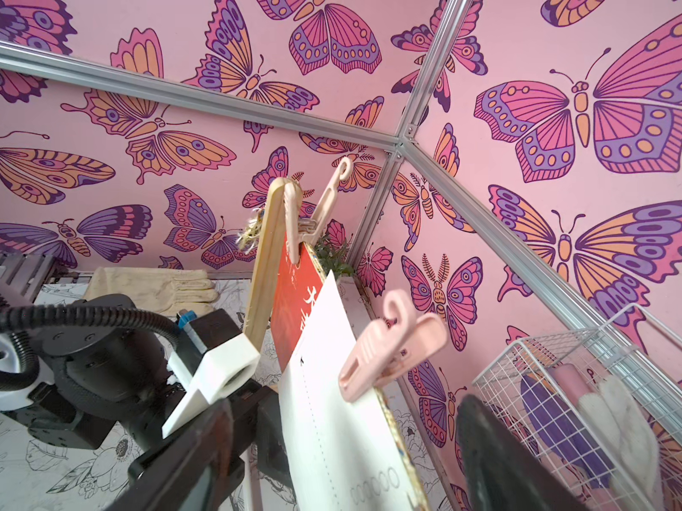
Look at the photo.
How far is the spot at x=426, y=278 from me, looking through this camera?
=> 646 millimetres.
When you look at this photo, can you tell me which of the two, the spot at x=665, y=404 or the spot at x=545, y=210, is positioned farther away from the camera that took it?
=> The spot at x=545, y=210.
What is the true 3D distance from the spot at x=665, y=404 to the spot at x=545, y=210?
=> 244 millimetres.
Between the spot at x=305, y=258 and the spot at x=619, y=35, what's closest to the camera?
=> The spot at x=305, y=258.
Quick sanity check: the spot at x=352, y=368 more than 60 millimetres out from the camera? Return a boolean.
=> True
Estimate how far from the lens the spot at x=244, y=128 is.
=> 586 millimetres.
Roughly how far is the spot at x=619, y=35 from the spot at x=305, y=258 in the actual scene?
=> 469 millimetres.
